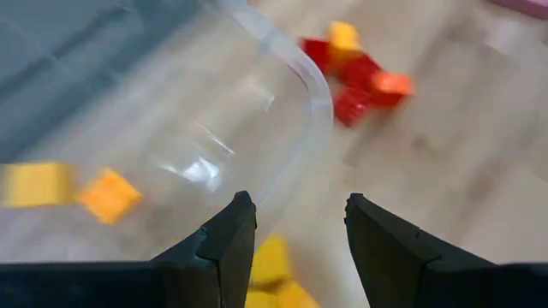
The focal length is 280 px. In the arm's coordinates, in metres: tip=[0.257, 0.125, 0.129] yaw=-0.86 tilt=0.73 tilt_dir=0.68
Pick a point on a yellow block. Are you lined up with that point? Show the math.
Yellow block: pixel (271, 269)
Going straight down, the gripper lands at: (284, 238)
Offset right in the image ≈ -0.012 m
Offset up in the image ≈ -0.024 m
Image right, in the arm's axes = (cos(yaw), sin(yaw)) = (cos(-0.86), sin(-0.86)) = (0.652, -0.758)
Image up, in the arm's axes = (-sin(yaw), cos(yaw)) = (0.758, 0.652)
Move = offset right × image right + offset up × image up = -0.012 × (0.652, -0.758) + (-0.024) × (0.758, 0.652) = (-0.026, -0.007) m
Goal = tip + move = (0.257, 0.125) + (-0.026, -0.007) = (0.231, 0.118) m
Length of the move = √((-0.026)² + (-0.007)²) = 0.027 m
Lined up (within 0.02 m)? 0.027 ≥ 0.02, so no
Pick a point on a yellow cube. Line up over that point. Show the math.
Yellow cube: pixel (345, 48)
Going straight down, the gripper lands at: (284, 238)
Offset right in the image ≈ 0.059 m
Offset up in the image ≈ 0.174 m
Image right, in the arm's axes = (cos(yaw), sin(yaw)) = (cos(-0.86), sin(-0.86)) = (0.652, -0.758)
Image up, in the arm's axes = (-sin(yaw), cos(yaw)) = (0.758, 0.652)
Move = offset right × image right + offset up × image up = 0.059 × (0.652, -0.758) + 0.174 × (0.758, 0.652) = (0.170, 0.069) m
Goal = tip + move = (0.257, 0.125) + (0.170, 0.069) = (0.427, 0.194) m
Length of the move = √(0.170² + 0.069²) = 0.183 m
Lined up to begin with (within 0.02 m)? 0.183 ≥ 0.02, so no
